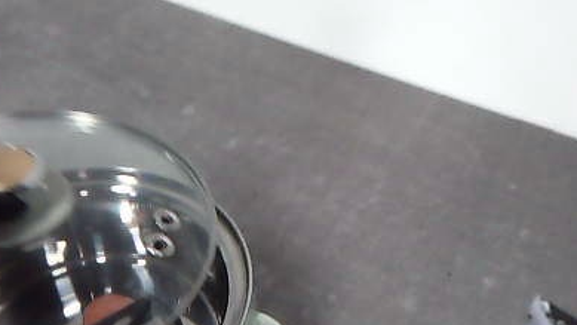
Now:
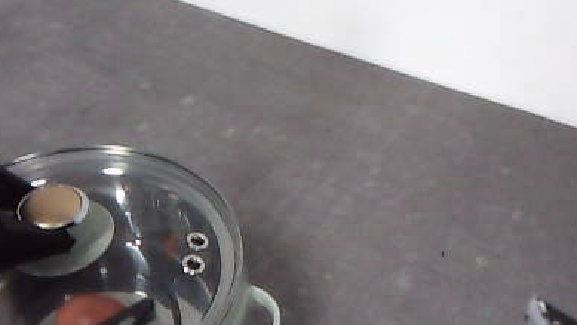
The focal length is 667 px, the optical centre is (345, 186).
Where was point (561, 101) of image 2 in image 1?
[570, 114]
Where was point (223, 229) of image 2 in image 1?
[226, 256]
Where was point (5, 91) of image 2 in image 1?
[1, 99]
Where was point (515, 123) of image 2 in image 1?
[523, 136]
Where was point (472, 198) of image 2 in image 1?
[479, 215]
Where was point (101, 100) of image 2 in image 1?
[100, 109]
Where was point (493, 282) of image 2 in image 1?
[501, 304]
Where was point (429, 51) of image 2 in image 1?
[435, 61]
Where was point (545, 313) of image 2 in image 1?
on the gripper
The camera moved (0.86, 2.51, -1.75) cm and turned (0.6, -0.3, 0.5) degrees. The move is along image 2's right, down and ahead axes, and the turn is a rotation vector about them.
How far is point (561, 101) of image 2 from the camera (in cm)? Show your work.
In image 1: (570, 114)
Lens distortion: small
With the camera's turn undone = (570, 114) rotated by (-0.6, 0.3, -0.5) degrees = (573, 119)
Disparity in y = 119 - 101 = 18 px
Pixels from centre = 119 - 186 = -67 px
Depth = (focal length * move down - pixels from centre * move ahead) / disparity = (667 * 2.51 - (-67) * (-1.75)) / 18 = (1674.17 - 117.25) / 18 = 1556.92 / 18 = 86.5 cm
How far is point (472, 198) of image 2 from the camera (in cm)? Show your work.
In image 1: (479, 215)
Lens distortion: small
With the camera's turn undone = (479, 215) rotated by (-0.6, 0.3, -0.5) degrees = (483, 221)
Disparity in y = 221 - 198 = 23 px
Pixels from centre = 221 - 186 = 35 px
Depth = (focal length * move down - pixels from centre * move ahead) / disparity = (667 * 2.51 - 35 * (-1.75)) / 23 = (1674.17 - (-61.25)) / 23 = 1735.42 / 23 = 75.5 cm
